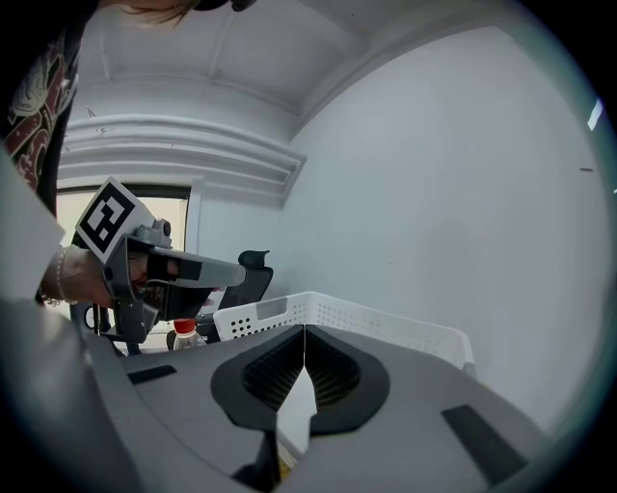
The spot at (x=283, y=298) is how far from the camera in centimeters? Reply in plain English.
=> The z-distance from the camera to the spot at (x=283, y=298) is 33.4 cm.
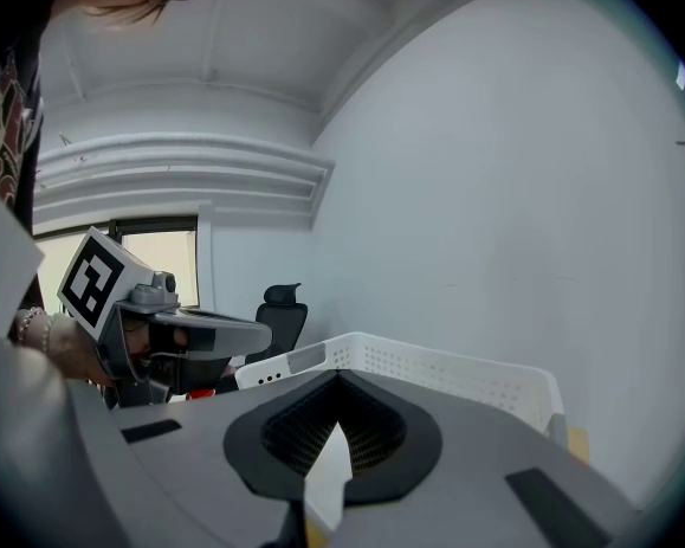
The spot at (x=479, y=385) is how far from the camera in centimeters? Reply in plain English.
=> The z-distance from the camera to the spot at (x=479, y=385) is 19.8 cm.
